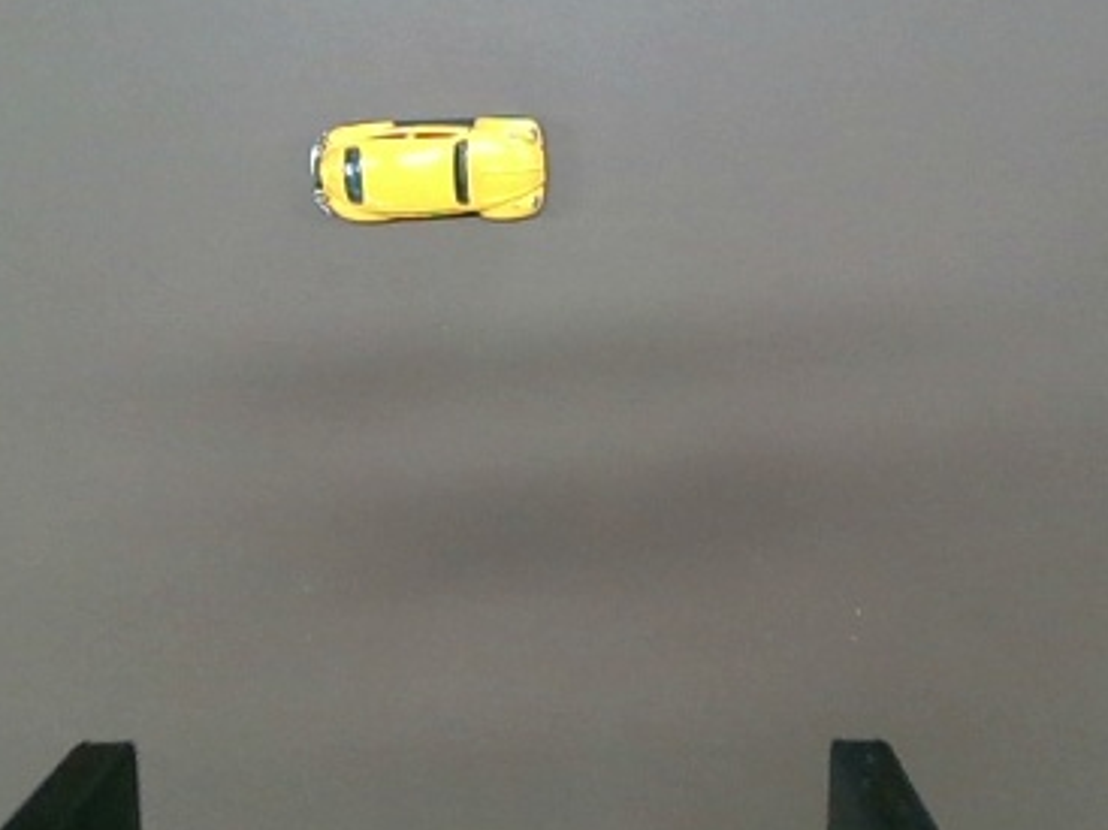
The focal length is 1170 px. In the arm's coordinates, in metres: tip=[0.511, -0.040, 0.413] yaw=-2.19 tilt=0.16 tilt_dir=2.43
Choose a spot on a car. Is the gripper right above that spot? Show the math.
Car: pixel (427, 170)
Where the gripper would land: (552, 236)
Offset right in the image: about -0.056 m
Offset up in the image: about 0.037 m
Image right, in the arm's axes = (cos(yaw), sin(yaw)) = (cos(-2.19), sin(-2.19)) = (-0.580, -0.814)
Image up, in the arm's axes = (-sin(yaw), cos(yaw)) = (0.814, -0.580)
Move = offset right * image right + offset up * image up = -0.056 * (-0.580, -0.814) + 0.037 * (0.814, -0.580) = (0.063, 0.024) m
Goal = tip + move = (0.511, -0.040) + (0.063, 0.024) = (0.574, -0.016) m
Length of the move = sqrt(0.063^2 + 0.024^2) = 0.067 m
Lined up (within 0.02 m)? 0.067 >= 0.02, so no
